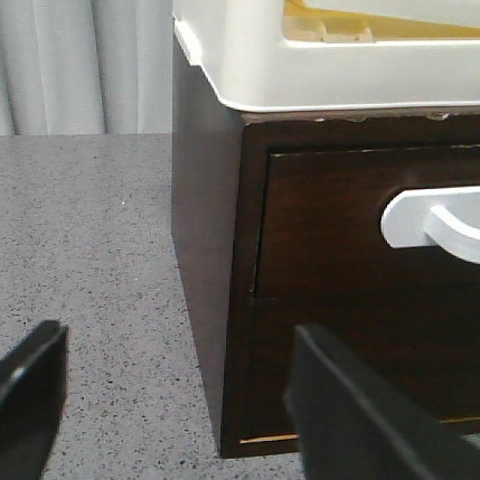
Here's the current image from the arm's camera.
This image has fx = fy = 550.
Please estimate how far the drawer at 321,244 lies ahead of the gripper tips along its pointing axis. Roughly 5.4 in ahead of the tips.
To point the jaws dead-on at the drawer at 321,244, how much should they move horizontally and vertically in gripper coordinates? Move the gripper 2.7 in right and 1.4 in down.
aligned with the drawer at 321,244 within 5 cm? no
